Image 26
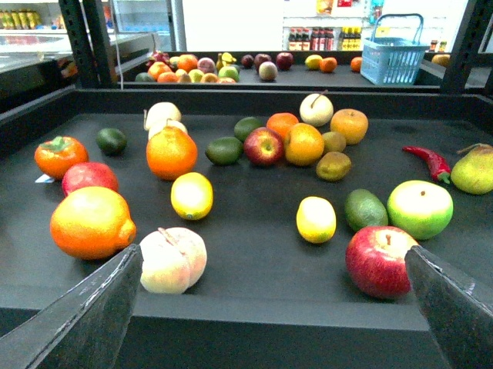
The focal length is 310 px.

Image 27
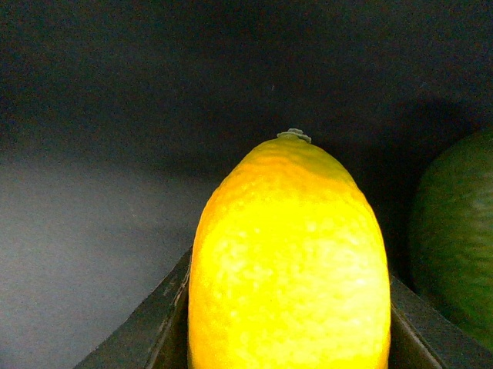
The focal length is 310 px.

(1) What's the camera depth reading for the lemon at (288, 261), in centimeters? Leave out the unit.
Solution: 6.1
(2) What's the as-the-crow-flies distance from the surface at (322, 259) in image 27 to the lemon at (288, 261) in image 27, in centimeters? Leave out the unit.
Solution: 0.7
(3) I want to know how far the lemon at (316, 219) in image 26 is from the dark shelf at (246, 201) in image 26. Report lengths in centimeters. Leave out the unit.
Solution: 15.7
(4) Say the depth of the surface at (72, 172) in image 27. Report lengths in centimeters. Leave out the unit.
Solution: 12.1
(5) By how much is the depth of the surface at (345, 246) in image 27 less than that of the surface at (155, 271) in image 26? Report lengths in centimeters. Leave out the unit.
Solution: 25.1
